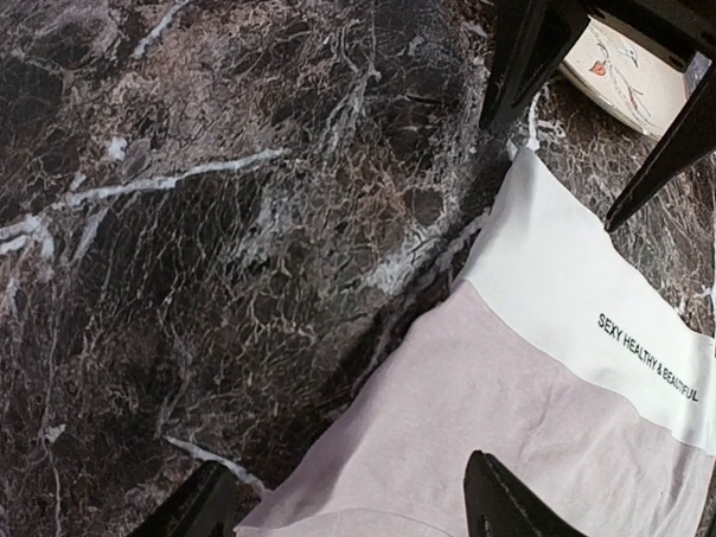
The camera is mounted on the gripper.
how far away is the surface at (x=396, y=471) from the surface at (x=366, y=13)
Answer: 7.7 inches
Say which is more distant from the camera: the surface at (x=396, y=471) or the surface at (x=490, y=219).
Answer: the surface at (x=490, y=219)
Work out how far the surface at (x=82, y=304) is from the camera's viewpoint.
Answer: 4.4 inches
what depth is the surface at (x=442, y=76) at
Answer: 6.7 inches
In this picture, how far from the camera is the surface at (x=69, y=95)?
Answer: 4.6 inches
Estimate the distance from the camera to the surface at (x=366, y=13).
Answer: 6.5 inches
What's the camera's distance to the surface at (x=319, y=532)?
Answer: 4.8 inches
